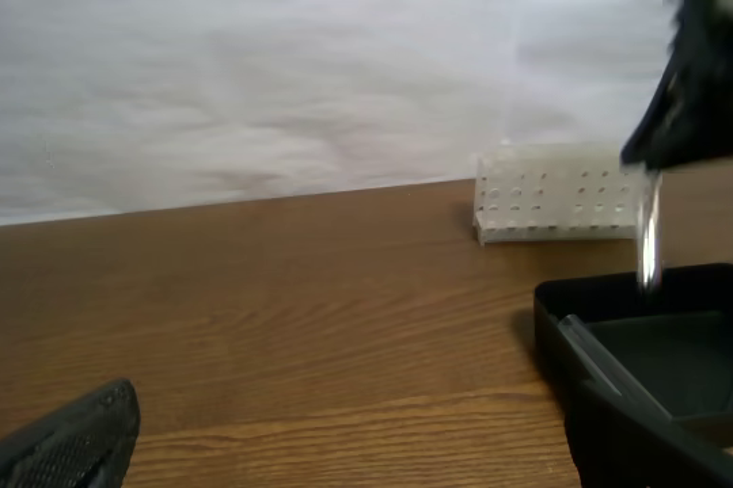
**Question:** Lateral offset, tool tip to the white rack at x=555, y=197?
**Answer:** 196 millimeters right

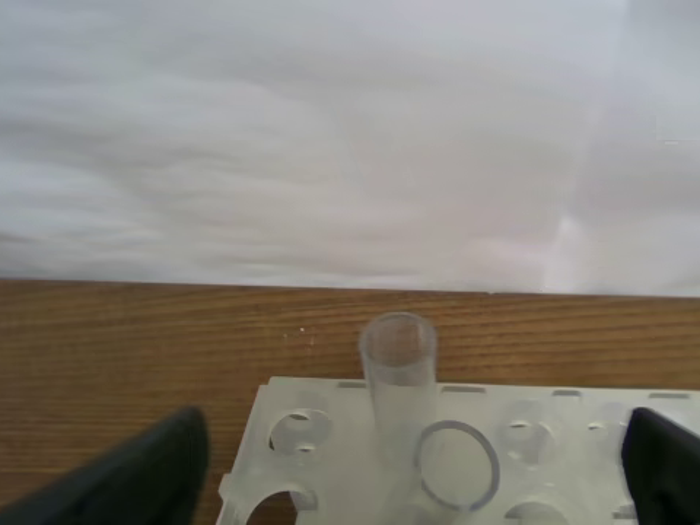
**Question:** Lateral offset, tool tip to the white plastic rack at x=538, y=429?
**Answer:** 34 millimeters right

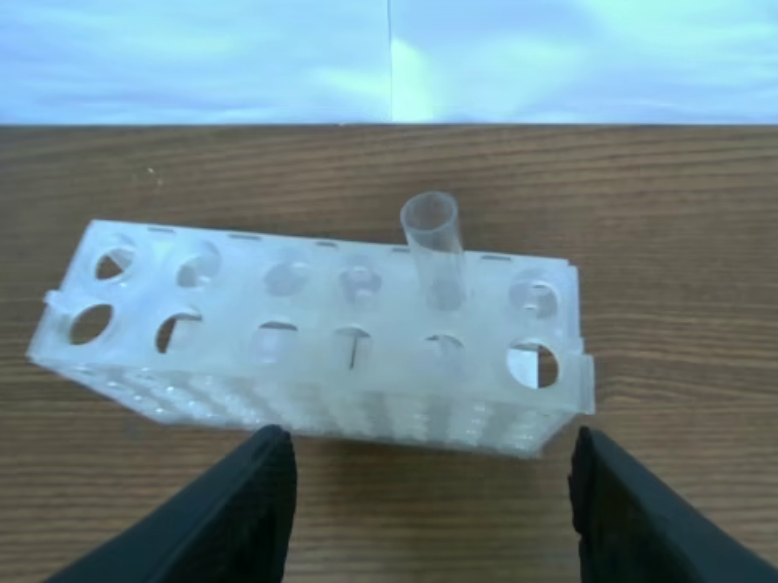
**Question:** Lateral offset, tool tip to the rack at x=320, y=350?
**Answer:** 39 millimeters left

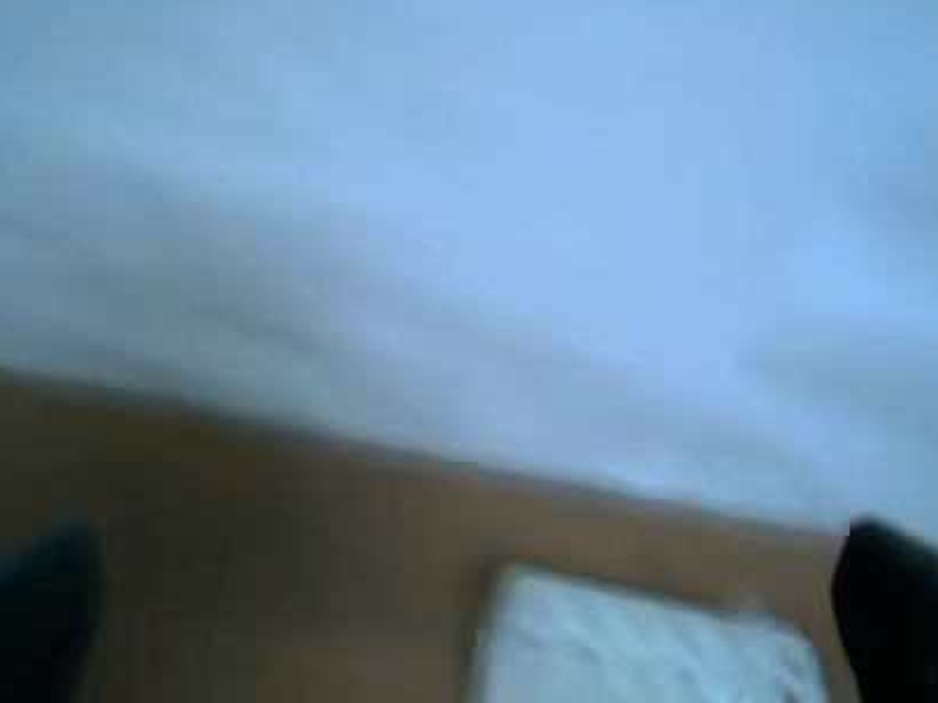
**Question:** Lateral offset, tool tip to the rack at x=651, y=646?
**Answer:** 91 millimeters right

